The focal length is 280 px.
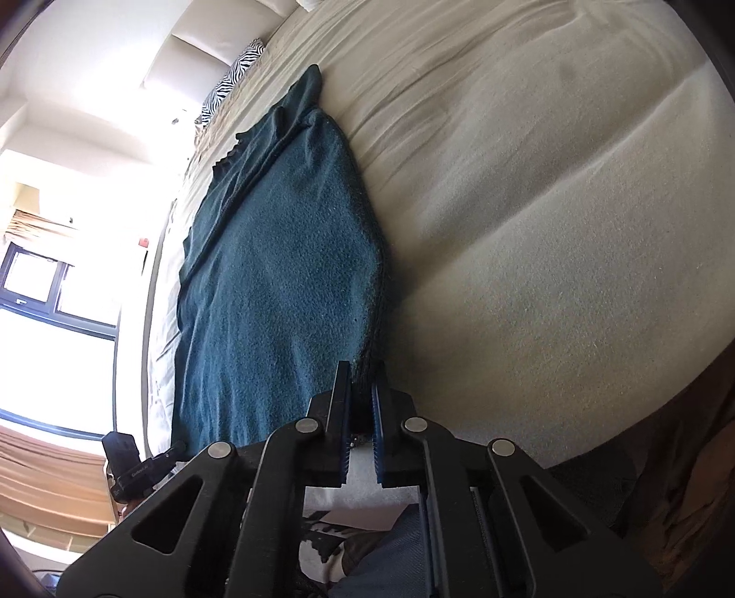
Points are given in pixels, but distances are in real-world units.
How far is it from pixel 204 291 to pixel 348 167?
32.6 cm

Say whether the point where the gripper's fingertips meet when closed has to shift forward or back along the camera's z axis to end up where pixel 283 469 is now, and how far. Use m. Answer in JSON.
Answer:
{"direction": "back", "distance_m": 0.074}

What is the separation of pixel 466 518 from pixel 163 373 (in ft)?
2.311

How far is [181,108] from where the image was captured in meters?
1.436

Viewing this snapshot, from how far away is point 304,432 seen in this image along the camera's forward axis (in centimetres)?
6.9

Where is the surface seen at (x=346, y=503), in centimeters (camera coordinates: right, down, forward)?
(-1.1, 14.3, 15.6)

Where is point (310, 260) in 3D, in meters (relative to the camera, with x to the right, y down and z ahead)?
(-0.041, -0.027, 0.224)

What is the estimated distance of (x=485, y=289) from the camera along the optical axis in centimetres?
13.2

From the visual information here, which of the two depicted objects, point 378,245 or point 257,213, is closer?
point 378,245

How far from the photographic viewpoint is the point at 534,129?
0.408ft

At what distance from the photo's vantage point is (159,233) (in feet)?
5.536

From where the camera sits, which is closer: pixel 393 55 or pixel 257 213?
pixel 393 55

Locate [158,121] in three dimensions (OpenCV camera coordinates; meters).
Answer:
(-1.593, -1.342, 1.481)

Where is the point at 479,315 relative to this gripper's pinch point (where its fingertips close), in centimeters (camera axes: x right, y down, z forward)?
(5.6, -2.6, 0.2)

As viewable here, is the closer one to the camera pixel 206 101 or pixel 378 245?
pixel 378 245

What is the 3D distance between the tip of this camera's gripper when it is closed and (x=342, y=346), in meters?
0.050

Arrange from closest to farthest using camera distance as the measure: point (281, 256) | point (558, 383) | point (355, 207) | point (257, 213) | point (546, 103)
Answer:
point (558, 383) → point (546, 103) → point (355, 207) → point (281, 256) → point (257, 213)

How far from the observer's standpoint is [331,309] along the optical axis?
0.191 m

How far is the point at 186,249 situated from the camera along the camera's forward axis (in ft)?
1.826

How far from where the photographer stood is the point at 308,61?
1.334 ft

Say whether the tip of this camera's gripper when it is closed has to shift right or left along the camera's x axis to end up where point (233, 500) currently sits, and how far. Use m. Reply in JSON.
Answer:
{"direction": "left", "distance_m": 0.032}

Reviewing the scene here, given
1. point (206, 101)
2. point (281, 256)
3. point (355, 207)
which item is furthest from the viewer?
point (206, 101)

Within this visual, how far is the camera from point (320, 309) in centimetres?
19.9

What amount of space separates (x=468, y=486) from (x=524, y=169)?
0.152 metres

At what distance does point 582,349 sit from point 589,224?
0.057m

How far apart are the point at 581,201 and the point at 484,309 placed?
75 mm

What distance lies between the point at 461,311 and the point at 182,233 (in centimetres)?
80.0
